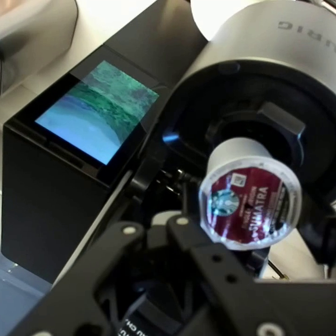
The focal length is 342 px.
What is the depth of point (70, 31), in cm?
53.1
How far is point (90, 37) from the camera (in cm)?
54.4
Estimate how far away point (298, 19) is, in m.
0.202
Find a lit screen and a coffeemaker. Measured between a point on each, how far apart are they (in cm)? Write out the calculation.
Lit screen: pixel (97, 112), depth ≈ 25.5 cm
Coffeemaker: pixel (289, 41), depth ≈ 18.2 cm
Difference across the image ≈ 12.3 cm
Depth difference = 25.5 - 18.2 = 7.3 cm
Straight-line distance = √(difference across the image² + depth difference²) = √(12.3² + 7.3²) = 14.3 cm
